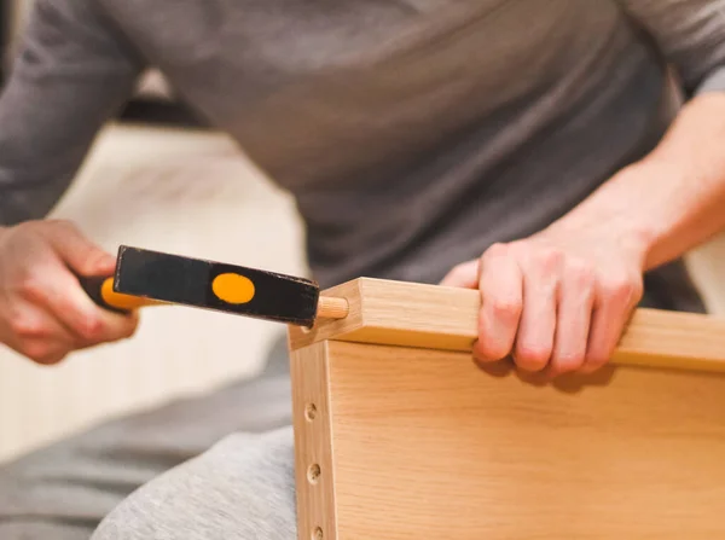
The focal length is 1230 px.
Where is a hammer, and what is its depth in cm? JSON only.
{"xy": [210, 289], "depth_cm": 61.7}
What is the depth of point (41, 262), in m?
0.79
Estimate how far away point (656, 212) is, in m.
0.77
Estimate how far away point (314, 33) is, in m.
0.90
